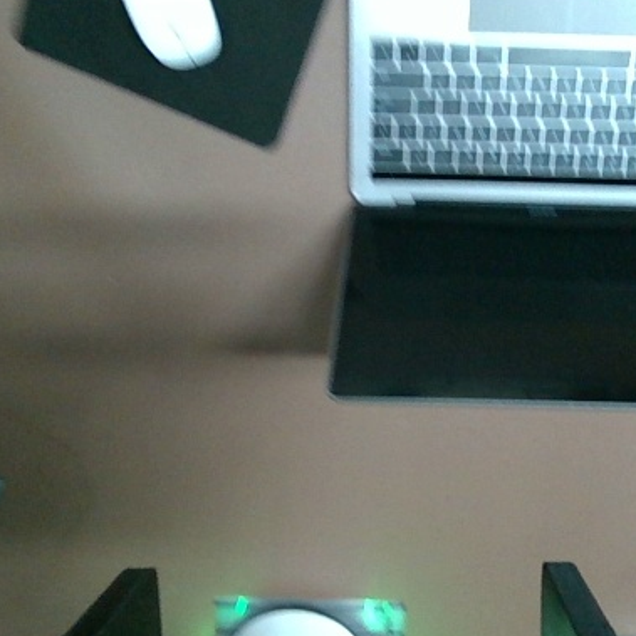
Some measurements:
### From fingertips to the laptop, what's the distance? Use inches. Digits only.
16.8

